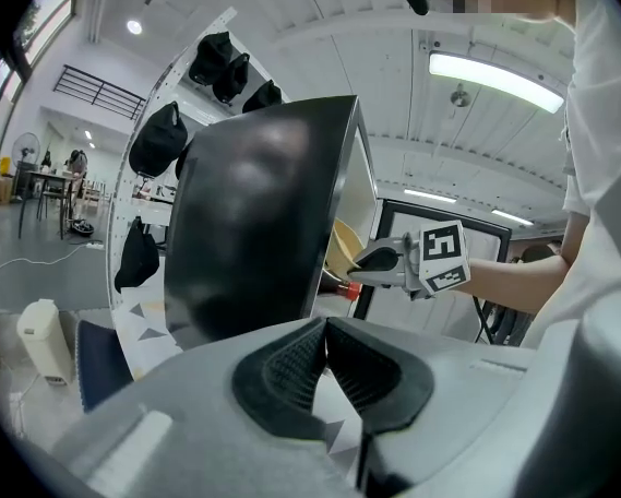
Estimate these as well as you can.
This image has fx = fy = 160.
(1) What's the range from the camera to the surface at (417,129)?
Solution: Roughly 176.3 cm.
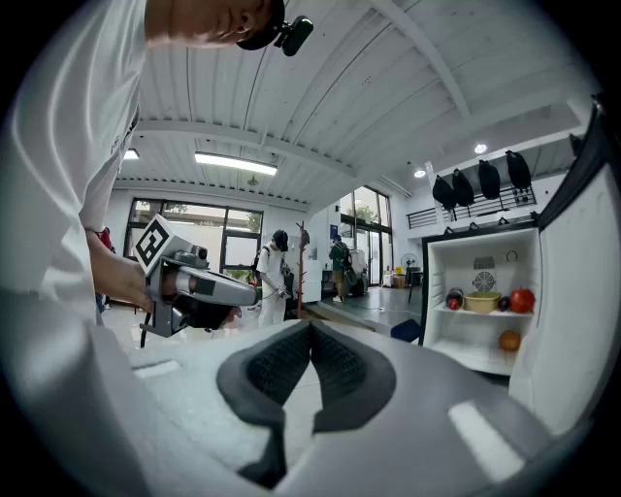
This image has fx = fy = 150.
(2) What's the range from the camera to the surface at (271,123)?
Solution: Roughly 152.6 cm.
